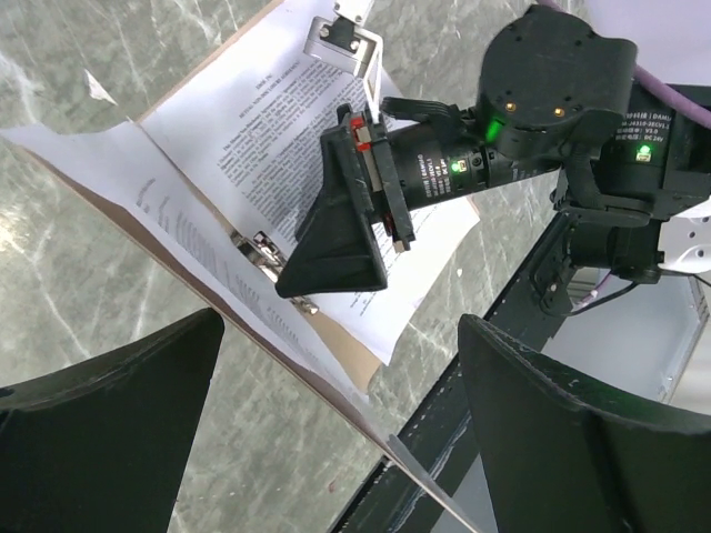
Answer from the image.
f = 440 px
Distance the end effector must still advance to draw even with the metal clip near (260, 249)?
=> 16.3 cm
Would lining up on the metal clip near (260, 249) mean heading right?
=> nope
